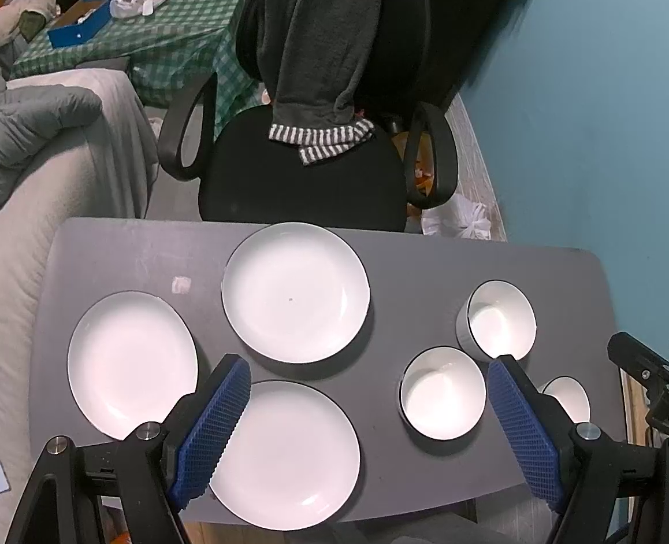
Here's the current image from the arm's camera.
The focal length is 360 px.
Operator: Report the point-to-point distance between point (x=186, y=276) and point (x=78, y=185). Report lengths in millimetres. No need to be exact. Spell it out.
Robot: Six hundred twenty-seven millimetres
Operator: How far does the camera sit from point (x=234, y=259)? Report lengths in millimetres. No need to be exact. Spell it out.
Robot: Four hundred one millimetres
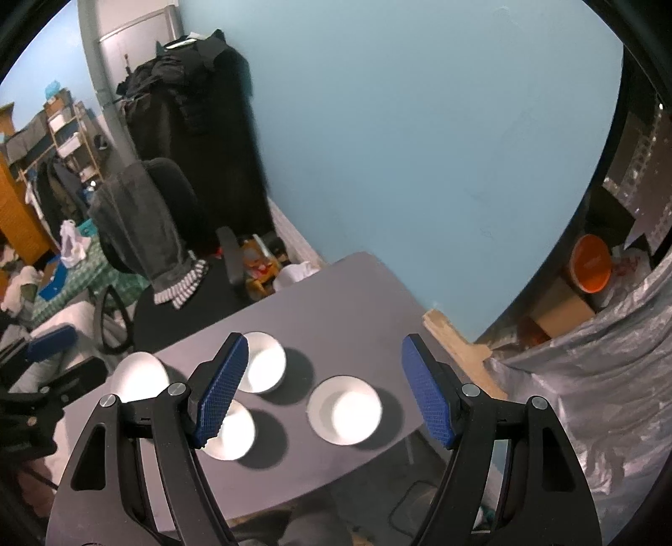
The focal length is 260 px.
Operator: Report the point-to-point distance between point (x=149, y=242) and point (x=124, y=249). Report lengths in millimetres. No need to be exact. Spell it out.
Robot: One hundred seven millimetres
Operator: How far does the camera sit from point (x=149, y=242)? Report lengths in millimetres. No need to be exact. Spell it out.
Robot: Seven hundred sixty-two millimetres
